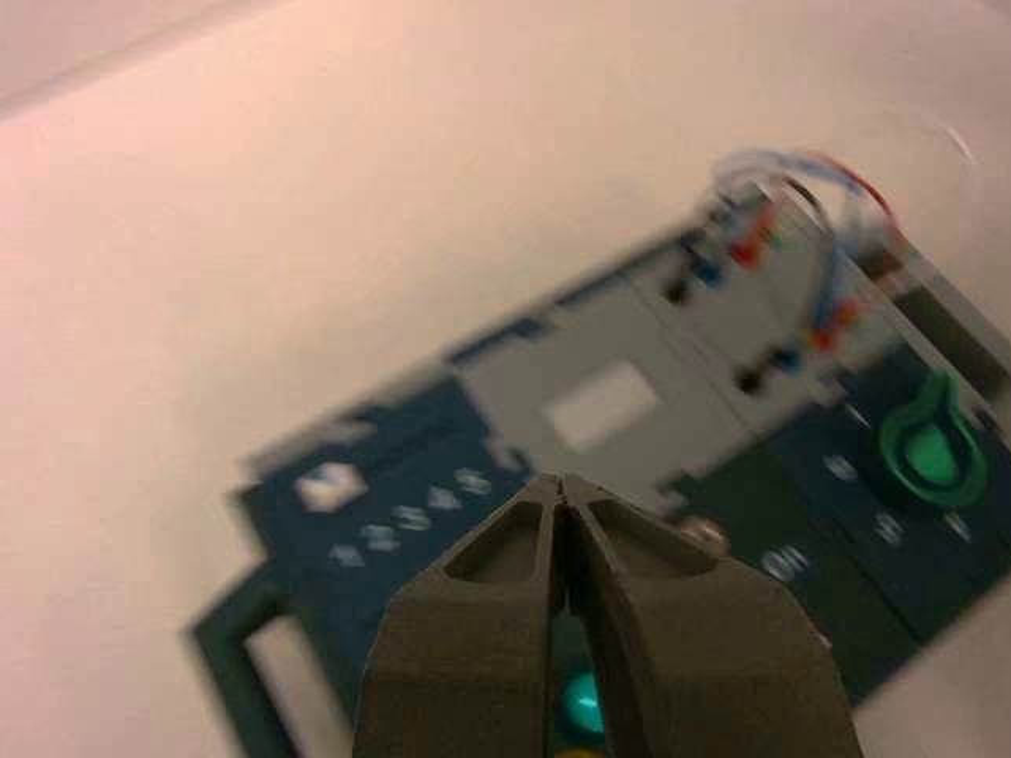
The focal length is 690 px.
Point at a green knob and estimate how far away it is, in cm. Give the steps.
Position in the image: (928, 441)
Edge pixels: (910, 402), (954, 509)
Size in pixels = √((954 − 910)² + (509 − 402)²) = 116 px
True size ≈ 4.8 cm
Depth = focal length × true size / size in pixels = 690 × 4.8 / 116 = 28.6 cm
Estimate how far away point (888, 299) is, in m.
0.349
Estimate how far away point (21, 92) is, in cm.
48.0
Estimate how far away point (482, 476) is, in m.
0.298
